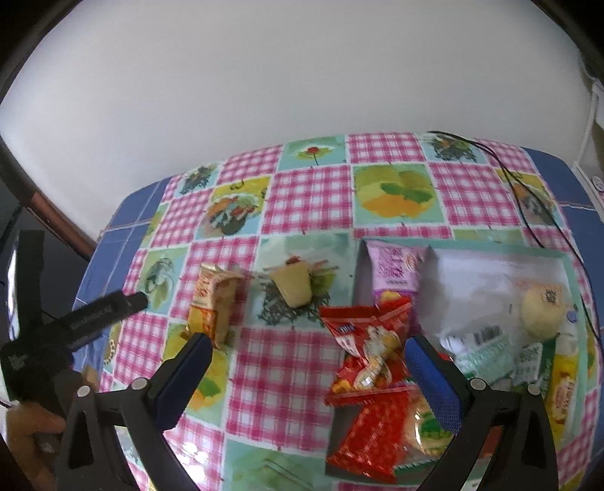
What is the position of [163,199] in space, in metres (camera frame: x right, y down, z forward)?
(-0.320, -0.150, 0.436)

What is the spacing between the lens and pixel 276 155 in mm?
379

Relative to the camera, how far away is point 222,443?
0.180 m

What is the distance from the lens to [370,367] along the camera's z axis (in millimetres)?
140

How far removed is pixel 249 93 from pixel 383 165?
0.265 m

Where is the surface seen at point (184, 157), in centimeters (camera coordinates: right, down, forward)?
(-28.2, -25.1, 44.1)

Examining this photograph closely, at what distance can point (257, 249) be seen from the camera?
293mm

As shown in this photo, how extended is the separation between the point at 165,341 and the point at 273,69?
44.8cm

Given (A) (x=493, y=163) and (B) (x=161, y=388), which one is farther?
(A) (x=493, y=163)

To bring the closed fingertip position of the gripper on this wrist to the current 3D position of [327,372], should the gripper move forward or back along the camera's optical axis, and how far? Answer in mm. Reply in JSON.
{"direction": "forward", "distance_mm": 72}

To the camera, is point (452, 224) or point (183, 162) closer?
point (452, 224)

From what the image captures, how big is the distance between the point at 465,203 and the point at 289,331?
27.0 centimetres

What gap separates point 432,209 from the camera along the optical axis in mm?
253

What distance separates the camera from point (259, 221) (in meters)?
0.314

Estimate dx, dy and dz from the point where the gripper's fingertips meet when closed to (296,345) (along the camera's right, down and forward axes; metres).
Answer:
(-0.011, 0.042, 0.092)

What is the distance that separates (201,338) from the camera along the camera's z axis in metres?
0.092

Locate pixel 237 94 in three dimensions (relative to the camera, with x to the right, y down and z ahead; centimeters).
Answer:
(-12.4, -30.8, 32.0)

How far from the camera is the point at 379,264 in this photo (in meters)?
0.204

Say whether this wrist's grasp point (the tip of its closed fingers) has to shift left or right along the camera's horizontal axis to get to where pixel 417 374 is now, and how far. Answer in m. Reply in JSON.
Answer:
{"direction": "right", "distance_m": 0.047}

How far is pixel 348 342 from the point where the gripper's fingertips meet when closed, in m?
0.039

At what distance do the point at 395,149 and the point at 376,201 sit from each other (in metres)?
0.123

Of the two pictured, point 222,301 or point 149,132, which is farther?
point 149,132

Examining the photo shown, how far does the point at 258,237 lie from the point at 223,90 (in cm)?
29.5

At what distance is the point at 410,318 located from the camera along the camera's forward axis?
17.0 cm

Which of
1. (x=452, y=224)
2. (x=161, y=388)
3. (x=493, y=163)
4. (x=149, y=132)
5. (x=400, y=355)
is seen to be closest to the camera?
(x=161, y=388)

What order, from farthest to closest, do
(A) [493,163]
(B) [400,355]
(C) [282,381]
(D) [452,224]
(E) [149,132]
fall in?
(E) [149,132] > (A) [493,163] > (D) [452,224] > (C) [282,381] > (B) [400,355]

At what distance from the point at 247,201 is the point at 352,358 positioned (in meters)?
0.277
